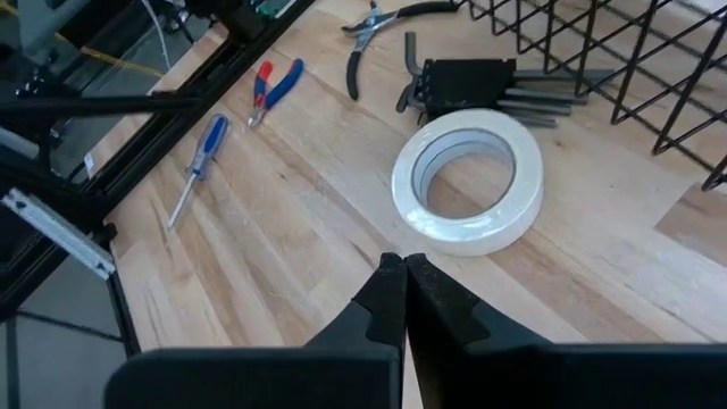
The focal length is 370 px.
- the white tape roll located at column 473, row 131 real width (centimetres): 11
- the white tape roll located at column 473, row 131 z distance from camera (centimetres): 30
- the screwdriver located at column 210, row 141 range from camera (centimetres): 48
